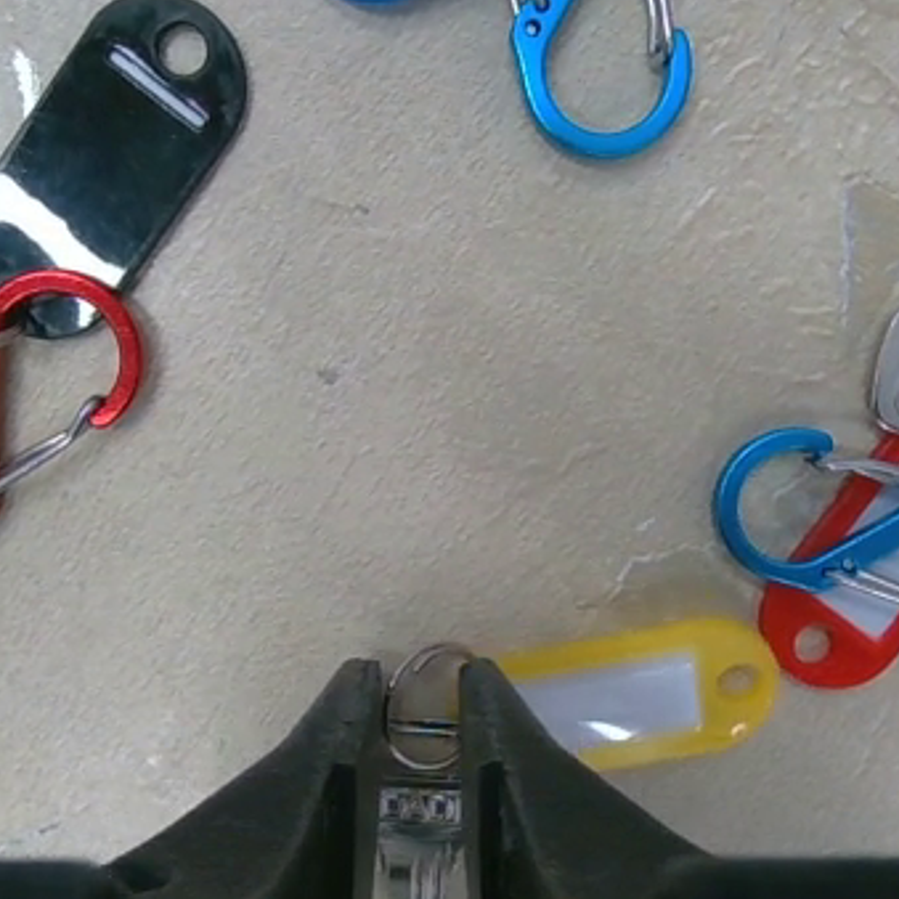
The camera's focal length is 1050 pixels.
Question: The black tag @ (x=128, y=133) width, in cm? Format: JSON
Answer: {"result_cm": 2}

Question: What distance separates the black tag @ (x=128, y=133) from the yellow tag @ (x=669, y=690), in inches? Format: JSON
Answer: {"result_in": 4}

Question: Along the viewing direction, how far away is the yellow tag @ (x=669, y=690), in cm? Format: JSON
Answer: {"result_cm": 15}

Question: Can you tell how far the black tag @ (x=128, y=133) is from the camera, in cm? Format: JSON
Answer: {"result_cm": 14}

